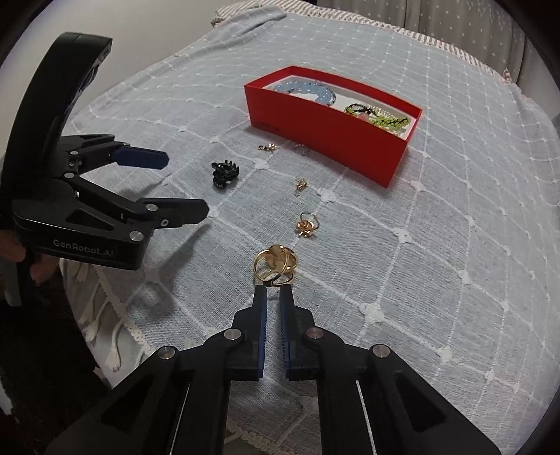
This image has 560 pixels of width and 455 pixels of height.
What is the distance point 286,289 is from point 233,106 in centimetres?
27.4

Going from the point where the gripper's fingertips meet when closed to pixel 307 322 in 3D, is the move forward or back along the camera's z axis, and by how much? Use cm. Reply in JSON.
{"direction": "back", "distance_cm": 4.0}

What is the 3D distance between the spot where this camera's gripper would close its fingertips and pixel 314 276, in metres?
0.03

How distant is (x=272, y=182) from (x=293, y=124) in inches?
2.84

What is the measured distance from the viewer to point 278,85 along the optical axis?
0.702ft

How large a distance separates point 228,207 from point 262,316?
10.6 cm

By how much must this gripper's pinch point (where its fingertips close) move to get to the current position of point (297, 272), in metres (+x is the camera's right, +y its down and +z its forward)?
(0.015, -0.012, 0.014)

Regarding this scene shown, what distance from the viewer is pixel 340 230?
15.8 centimetres

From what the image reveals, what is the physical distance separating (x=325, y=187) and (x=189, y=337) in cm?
16.1

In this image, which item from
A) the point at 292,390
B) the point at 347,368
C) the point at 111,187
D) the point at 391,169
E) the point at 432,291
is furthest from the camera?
the point at 111,187

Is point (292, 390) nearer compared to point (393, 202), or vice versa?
point (292, 390)

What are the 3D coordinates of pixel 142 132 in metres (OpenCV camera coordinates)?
(-0.207, -0.163, 0.262)

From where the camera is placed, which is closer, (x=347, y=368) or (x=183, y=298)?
(x=347, y=368)

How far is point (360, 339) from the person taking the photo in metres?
0.12

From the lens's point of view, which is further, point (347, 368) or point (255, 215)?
point (255, 215)

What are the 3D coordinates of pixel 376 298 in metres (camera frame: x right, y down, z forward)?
(0.069, 0.042, 0.128)

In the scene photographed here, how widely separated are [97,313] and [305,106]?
26.0 centimetres

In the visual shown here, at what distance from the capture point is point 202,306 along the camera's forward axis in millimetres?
132

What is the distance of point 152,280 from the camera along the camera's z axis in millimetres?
142

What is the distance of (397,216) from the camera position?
0.529 ft

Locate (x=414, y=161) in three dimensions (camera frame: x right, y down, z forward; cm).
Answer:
(16.1, -8.5, 19.7)

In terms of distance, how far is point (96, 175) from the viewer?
0.22 m

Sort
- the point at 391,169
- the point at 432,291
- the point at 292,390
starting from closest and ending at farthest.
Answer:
the point at 292,390
the point at 432,291
the point at 391,169

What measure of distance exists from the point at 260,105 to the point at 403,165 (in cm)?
17.0

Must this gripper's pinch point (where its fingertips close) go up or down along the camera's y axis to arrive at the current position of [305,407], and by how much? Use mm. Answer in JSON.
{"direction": "down", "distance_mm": 65}

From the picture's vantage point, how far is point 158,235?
0.537ft

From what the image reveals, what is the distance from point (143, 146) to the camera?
24.0 cm
